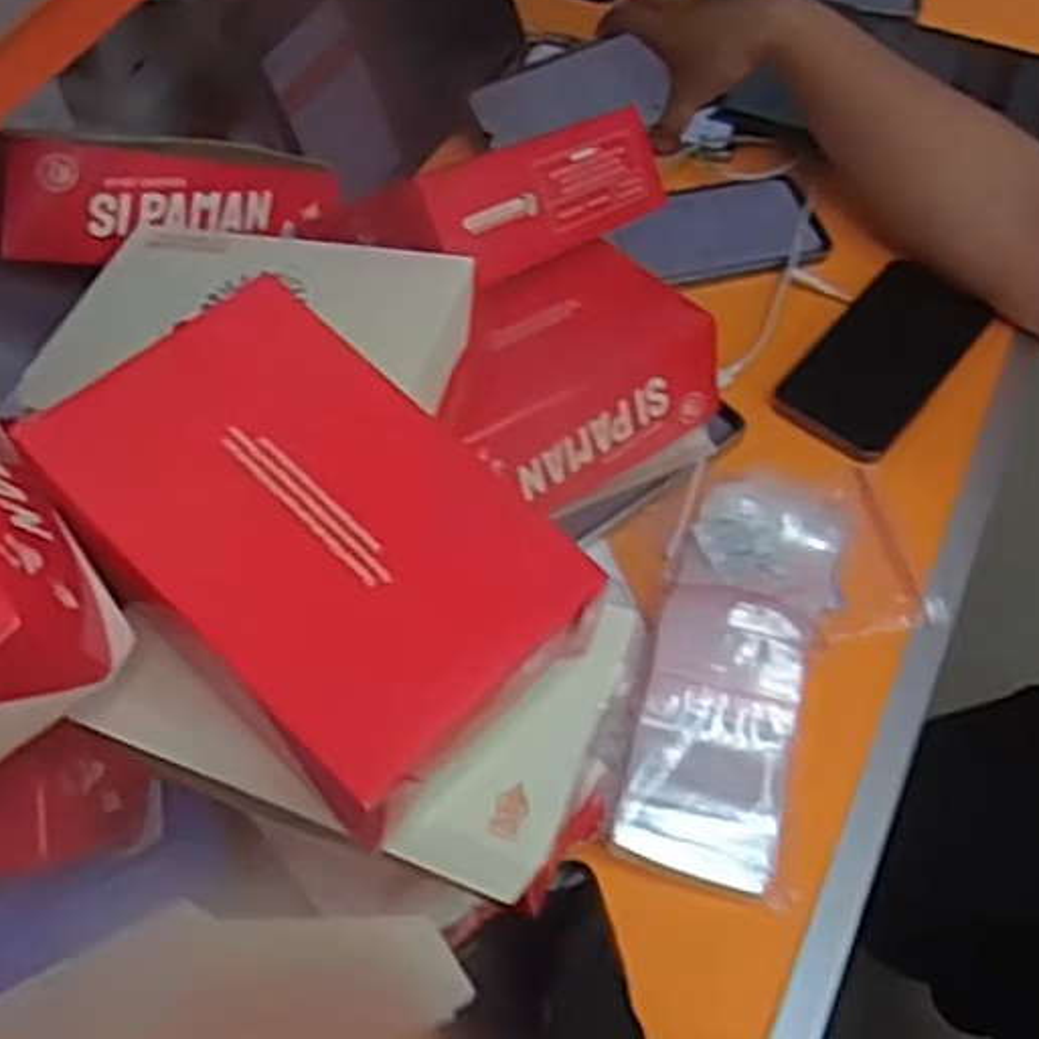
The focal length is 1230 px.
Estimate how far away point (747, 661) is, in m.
0.588
